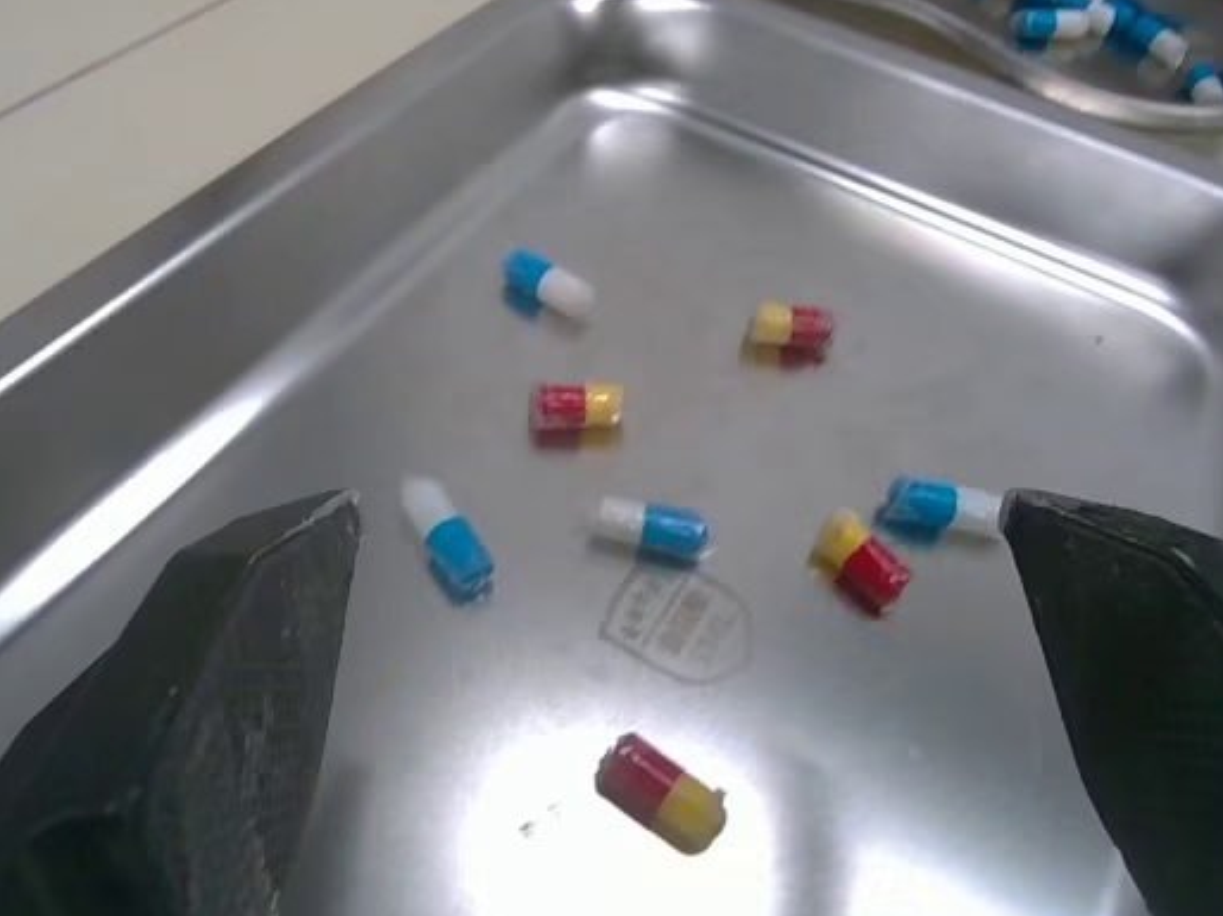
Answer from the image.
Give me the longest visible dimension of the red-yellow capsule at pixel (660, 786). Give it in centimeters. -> 1.8 centimeters
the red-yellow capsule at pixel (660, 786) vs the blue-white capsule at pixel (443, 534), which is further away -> The blue-white capsule
